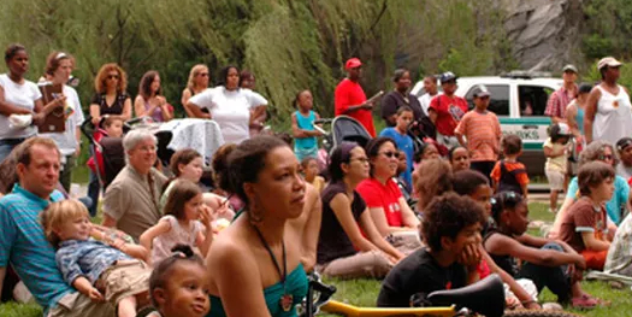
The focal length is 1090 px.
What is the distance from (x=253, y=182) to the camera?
12.5 ft

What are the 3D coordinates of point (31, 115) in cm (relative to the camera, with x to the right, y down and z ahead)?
(-251, -38, 965)

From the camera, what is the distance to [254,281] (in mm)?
3685

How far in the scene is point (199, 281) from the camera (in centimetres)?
446

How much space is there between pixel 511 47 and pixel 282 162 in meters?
28.7

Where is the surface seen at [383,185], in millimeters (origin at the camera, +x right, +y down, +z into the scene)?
(548, 215, 8864)

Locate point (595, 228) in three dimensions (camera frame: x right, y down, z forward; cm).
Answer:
(210, 53, 820)

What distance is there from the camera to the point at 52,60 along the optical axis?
10.4m

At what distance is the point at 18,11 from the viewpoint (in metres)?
21.3

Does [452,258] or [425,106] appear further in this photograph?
[425,106]

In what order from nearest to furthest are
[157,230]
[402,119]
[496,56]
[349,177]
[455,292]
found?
[455,292] → [157,230] → [349,177] → [402,119] → [496,56]

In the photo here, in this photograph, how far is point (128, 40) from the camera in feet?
73.5

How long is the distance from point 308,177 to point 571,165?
212 inches

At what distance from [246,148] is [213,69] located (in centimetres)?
1893

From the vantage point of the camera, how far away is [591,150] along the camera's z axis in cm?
1009

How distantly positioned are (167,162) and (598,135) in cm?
484

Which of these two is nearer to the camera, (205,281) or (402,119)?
(205,281)

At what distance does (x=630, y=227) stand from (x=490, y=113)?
5475 mm

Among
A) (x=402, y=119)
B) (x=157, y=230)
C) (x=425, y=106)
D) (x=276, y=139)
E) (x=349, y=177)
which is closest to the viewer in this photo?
(x=276, y=139)

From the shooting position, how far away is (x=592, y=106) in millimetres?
12003

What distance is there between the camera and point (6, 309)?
6935mm

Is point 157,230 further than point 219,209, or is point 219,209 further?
point 219,209

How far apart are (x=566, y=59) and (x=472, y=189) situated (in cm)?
2595
